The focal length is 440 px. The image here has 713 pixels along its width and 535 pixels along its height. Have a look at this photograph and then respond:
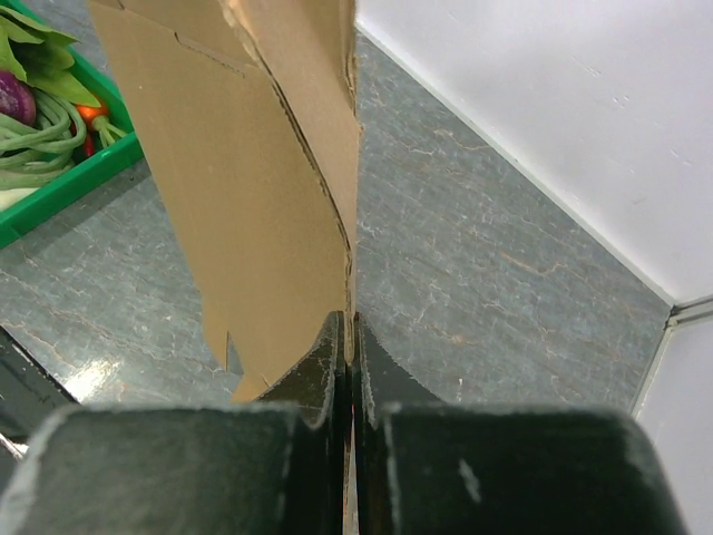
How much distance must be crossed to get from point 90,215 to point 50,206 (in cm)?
4.6

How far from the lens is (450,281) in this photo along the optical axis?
639 millimetres

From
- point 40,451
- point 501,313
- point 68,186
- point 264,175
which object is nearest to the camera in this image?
point 40,451

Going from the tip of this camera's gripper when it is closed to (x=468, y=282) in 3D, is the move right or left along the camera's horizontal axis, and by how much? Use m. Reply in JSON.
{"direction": "right", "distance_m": 0.171}

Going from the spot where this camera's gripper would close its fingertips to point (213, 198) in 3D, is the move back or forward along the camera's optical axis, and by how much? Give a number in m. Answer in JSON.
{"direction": "forward", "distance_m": 0.097}

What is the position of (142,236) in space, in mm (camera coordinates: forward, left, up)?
(540, 265, 39)

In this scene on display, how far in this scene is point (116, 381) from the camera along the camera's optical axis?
1.556ft

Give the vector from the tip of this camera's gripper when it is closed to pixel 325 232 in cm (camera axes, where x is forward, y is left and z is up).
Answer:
(1.1, 0.8, 3.1)

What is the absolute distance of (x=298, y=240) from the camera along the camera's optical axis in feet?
0.599

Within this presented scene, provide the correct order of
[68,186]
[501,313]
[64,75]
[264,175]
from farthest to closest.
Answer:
[501,313]
[64,75]
[68,186]
[264,175]

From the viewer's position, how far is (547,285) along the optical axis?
686mm

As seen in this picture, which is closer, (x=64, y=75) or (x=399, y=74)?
(x=64, y=75)

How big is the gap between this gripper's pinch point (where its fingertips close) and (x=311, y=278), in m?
0.043

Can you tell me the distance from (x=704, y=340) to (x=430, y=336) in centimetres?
46.7

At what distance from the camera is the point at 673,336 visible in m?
0.727

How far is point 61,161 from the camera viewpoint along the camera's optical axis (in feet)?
1.618

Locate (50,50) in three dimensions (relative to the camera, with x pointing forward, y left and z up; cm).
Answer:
(51.2, 36.1, 25.8)

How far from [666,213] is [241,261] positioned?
708mm

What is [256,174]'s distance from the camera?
0.187 metres

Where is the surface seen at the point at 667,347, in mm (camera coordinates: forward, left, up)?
(713, -519, -131)

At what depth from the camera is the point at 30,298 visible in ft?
1.576

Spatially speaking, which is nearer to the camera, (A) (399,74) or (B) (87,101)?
(B) (87,101)

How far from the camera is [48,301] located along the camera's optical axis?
19.05 inches

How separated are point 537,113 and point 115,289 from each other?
674 millimetres

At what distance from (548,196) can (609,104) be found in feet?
0.573

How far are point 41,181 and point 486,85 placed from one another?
658 millimetres

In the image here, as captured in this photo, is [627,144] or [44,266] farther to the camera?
[627,144]
